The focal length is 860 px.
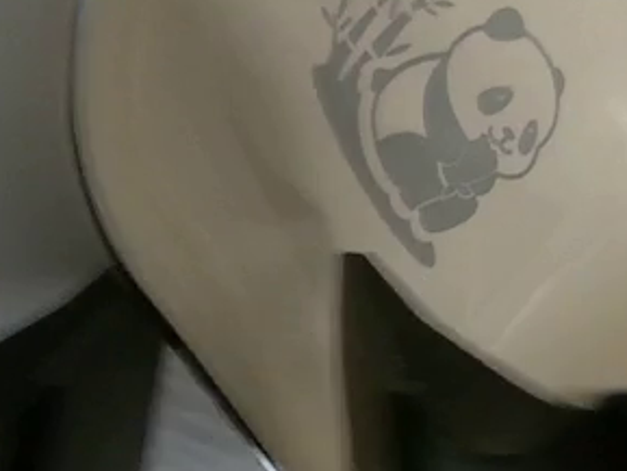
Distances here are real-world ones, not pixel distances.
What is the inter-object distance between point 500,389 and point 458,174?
0.09 m

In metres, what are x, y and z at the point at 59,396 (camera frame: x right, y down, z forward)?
(-0.026, 0.016, 0.088)

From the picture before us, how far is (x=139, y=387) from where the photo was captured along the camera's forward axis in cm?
13.5

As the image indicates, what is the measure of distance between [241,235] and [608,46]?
86mm

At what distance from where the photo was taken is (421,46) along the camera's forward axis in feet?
0.52

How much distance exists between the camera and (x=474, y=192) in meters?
0.17

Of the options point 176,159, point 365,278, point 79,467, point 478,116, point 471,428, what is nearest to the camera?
point 471,428

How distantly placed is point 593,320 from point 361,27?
87 millimetres

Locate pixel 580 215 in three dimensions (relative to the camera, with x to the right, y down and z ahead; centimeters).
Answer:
(5.7, -0.4, 18.5)

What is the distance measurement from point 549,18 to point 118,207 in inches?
3.62

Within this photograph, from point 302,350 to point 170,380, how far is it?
0.084ft

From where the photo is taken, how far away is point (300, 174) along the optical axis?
155 millimetres

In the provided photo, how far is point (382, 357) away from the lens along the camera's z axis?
94 mm

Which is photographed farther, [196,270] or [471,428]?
[196,270]

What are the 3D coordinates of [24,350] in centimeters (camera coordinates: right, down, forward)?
(-3.2, 1.3, 9.4)

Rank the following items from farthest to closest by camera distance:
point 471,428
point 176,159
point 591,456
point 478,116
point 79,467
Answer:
point 478,116 → point 176,159 → point 79,467 → point 471,428 → point 591,456

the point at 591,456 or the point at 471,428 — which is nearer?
the point at 591,456

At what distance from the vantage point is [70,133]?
0.14m

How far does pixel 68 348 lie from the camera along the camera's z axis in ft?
0.31

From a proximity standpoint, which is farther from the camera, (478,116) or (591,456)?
(478,116)

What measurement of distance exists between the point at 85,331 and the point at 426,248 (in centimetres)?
8.5

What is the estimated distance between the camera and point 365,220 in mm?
163

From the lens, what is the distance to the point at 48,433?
85mm
